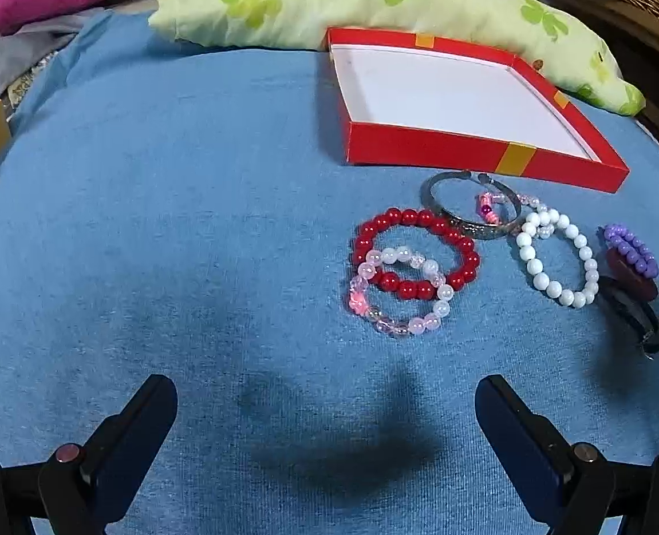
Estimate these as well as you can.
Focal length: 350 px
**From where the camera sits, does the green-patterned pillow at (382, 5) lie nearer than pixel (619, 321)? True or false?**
False

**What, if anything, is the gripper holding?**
The gripper isn't holding anything.

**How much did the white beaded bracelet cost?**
Can't tell from the photo.

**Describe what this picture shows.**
An open black gripper is over a blue cloth with several beaded bracelets, a dark metallic bangle, an empty red box with a white inside, and a pale green patterned cushion behind them.

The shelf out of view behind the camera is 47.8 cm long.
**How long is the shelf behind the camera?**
The shelf is 47.8 cm long.

